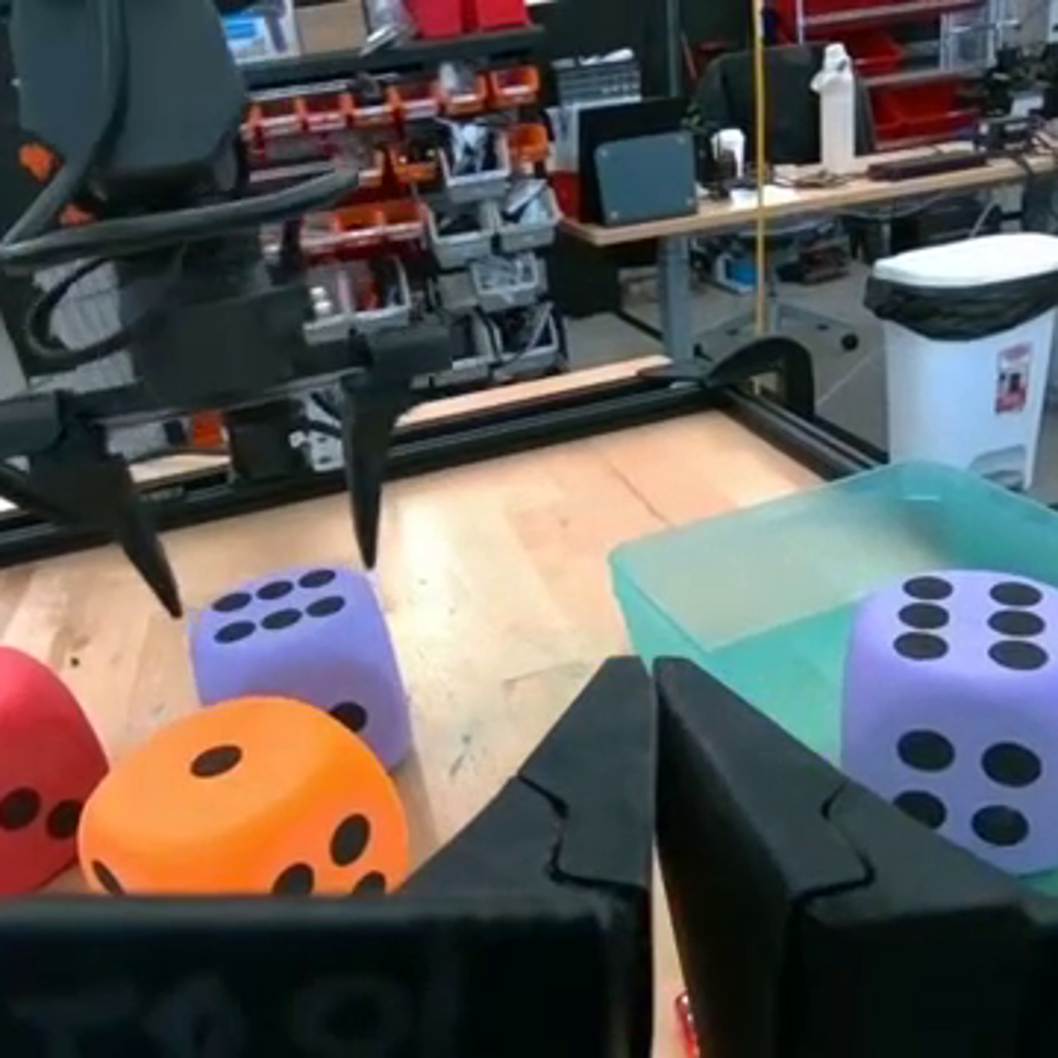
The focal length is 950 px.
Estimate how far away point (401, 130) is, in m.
2.522
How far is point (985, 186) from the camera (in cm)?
280.4
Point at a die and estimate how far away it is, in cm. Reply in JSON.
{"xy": [298, 653], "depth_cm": 39.6}
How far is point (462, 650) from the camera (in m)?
0.519
